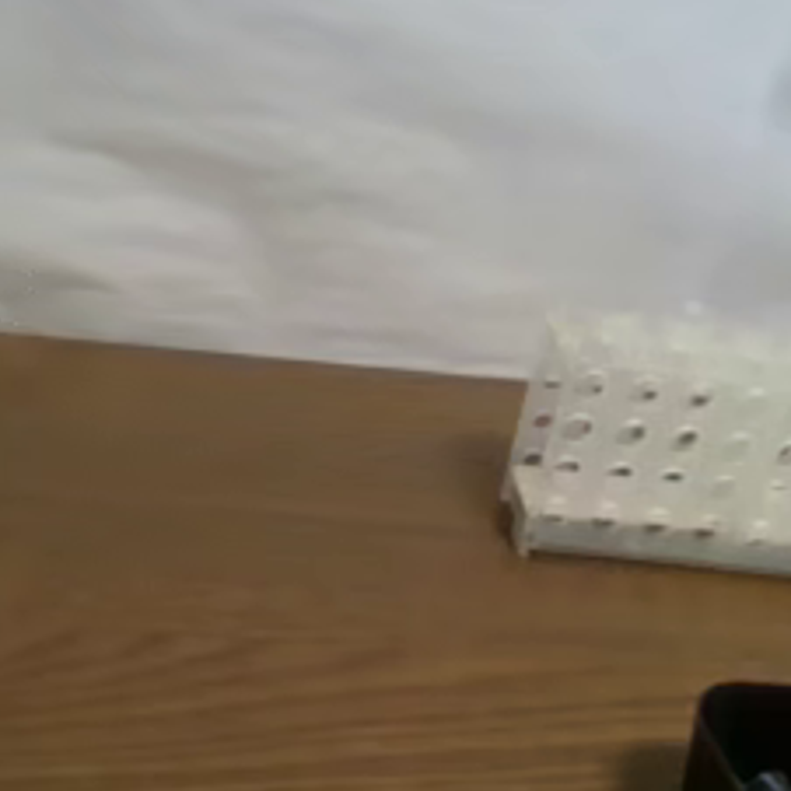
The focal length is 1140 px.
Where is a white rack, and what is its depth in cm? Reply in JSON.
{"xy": [722, 449], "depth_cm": 46.3}
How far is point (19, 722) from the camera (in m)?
0.361
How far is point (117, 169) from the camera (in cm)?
58.3
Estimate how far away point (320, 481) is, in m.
0.520
